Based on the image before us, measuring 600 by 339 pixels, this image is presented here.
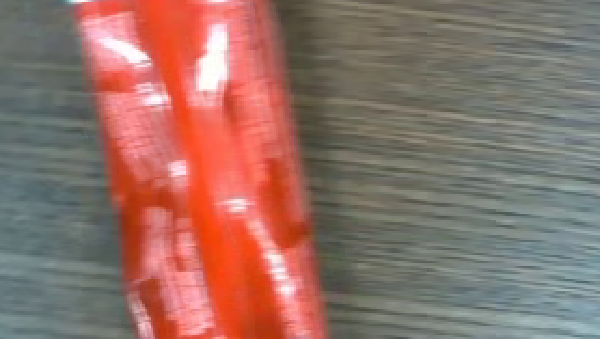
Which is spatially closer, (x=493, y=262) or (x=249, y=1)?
(x=249, y=1)

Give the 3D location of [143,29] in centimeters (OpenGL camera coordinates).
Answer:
(-2.2, 2.0, -9.5)

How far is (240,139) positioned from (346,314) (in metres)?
0.039

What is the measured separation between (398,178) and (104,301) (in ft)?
0.176

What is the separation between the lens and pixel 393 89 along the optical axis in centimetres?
10.6

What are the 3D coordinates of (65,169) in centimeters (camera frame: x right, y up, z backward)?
(-3.7, 0.0, -10.8)

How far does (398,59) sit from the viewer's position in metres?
0.104

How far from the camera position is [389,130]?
10.8 cm

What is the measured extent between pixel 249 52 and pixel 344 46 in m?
0.015

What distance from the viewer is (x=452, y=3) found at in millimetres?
101

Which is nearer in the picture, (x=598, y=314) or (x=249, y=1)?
(x=249, y=1)

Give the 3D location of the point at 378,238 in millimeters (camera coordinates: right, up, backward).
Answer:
(12, -11, -115)

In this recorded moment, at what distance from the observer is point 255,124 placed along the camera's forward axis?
9.9cm

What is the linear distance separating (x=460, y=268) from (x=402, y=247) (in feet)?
0.034

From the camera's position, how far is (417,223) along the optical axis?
0.376 ft

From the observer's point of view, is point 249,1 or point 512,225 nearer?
point 249,1

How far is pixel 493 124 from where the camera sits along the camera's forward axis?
0.356 ft

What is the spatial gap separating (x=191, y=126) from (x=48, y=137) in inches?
0.98

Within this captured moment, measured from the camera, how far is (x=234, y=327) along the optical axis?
0.353ft

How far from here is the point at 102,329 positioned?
0.121 m
